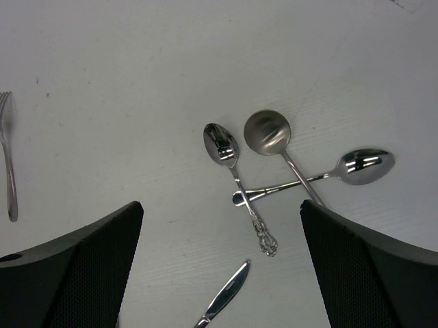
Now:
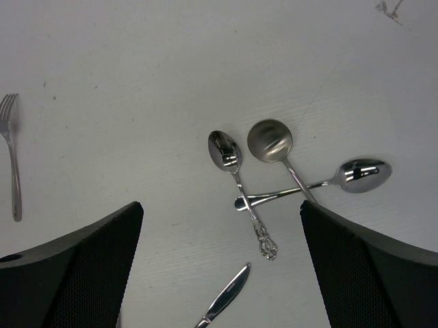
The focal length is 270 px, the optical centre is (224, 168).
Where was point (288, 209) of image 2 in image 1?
[288, 203]
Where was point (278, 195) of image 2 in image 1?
[277, 188]
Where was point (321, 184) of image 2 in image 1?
[321, 177]
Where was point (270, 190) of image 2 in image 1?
[269, 184]
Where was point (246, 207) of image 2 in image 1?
[244, 202]
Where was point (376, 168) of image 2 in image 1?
[378, 158]
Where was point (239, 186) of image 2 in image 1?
[237, 181]
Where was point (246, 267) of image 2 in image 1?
[246, 264]
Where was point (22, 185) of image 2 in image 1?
[18, 184]
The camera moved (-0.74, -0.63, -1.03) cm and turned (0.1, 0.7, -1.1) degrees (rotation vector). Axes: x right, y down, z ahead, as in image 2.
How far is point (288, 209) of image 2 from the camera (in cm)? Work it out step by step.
Same point in image 1: (288, 203)
Lens distortion: small
With the camera's turn undone = (288, 203) rotated by (-0.1, -0.7, 1.1) degrees = (284, 205)
Parallax in x = 284 - 288 = -4 px, too small to triangulate
Depth by eye: about 31.0 cm
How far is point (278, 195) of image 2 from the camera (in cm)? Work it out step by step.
Same point in image 1: (277, 188)
Lens distortion: small
With the camera's turn undone = (277, 188) rotated by (-0.1, -0.7, 1.1) degrees = (273, 189)
Parallax in y = 189 - 195 = -6 px, too small to triangulate
Depth by eye: about 31.2 cm
